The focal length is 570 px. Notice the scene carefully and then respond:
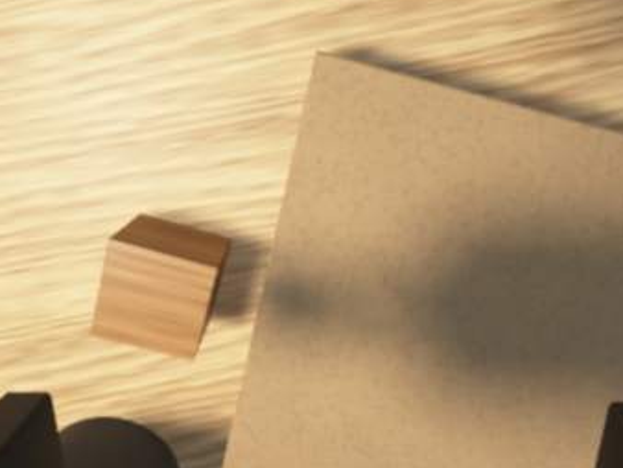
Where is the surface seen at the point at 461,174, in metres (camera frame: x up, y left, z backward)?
(0.018, -0.048, -0.181)

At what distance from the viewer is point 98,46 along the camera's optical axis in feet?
0.666

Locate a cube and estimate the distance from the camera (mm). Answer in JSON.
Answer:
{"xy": [159, 286], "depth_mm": 189}

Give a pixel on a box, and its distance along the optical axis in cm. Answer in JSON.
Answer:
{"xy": [469, 299], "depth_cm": 19.2}

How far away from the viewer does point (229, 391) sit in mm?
238

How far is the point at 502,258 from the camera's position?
188mm

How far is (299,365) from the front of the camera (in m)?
0.199

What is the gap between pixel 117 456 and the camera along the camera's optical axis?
0.705 ft

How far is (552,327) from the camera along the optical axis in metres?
0.194

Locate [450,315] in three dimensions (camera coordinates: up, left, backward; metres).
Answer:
(-0.029, -0.048, -0.193)

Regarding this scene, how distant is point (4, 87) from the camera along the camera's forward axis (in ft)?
0.679

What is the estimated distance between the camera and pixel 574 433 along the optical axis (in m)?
0.206
